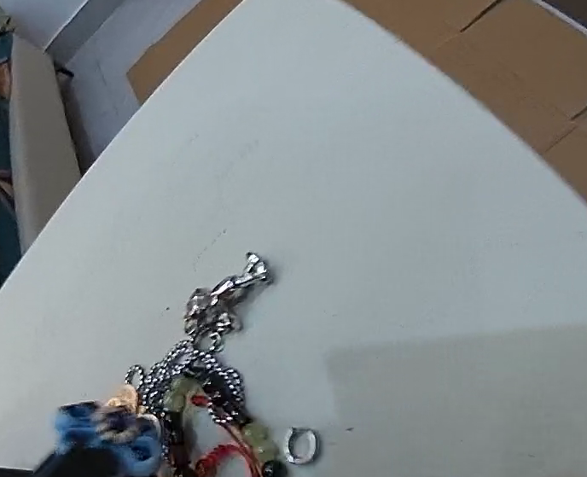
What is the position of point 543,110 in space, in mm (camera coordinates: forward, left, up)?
(636, -325, 186)

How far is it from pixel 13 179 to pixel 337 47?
784 mm

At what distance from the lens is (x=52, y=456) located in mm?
142

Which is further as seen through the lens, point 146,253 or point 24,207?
point 24,207

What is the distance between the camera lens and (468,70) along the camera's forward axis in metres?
0.724

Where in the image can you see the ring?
(305, 446)

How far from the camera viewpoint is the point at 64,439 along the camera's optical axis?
149mm

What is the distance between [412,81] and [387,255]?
0.069m

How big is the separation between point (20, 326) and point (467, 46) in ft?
2.332

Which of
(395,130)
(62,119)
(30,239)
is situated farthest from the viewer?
(62,119)

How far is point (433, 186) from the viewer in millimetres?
168

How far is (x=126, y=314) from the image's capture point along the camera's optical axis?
0.775 feet

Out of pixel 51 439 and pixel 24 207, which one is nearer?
pixel 51 439

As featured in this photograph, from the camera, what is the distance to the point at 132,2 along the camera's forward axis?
150.1 centimetres

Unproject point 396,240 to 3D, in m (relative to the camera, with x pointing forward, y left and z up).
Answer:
(0.169, -0.033, 0.000)

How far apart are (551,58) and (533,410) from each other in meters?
0.684

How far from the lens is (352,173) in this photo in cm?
18.9

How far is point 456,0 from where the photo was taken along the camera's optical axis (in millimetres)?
790
